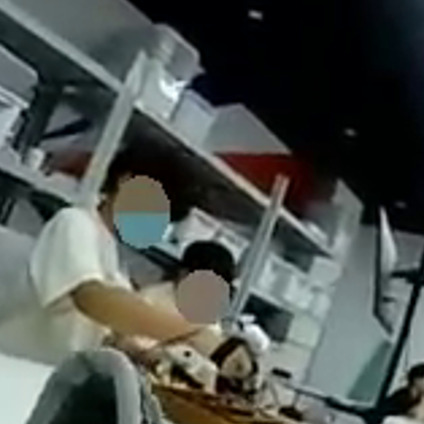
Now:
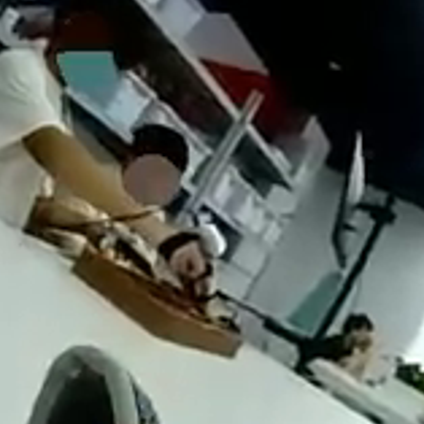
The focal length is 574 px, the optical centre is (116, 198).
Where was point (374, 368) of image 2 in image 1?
out of view
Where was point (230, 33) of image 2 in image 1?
[246, 121]
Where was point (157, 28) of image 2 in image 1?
[176, 139]
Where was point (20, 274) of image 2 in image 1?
out of view
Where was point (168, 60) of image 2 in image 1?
[192, 166]
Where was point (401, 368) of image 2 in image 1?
out of view
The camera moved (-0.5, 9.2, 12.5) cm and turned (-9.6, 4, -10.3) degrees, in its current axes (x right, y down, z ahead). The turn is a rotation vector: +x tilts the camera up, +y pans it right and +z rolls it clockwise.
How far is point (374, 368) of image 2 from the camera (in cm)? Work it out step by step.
In image 1: out of view, so can't triangulate
Depth by eye ≈ 334.2 cm
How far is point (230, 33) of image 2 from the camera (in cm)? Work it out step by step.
In image 1: (246, 121)
Lens distortion: too large to triangulate
Depth by eye ≈ 416.7 cm
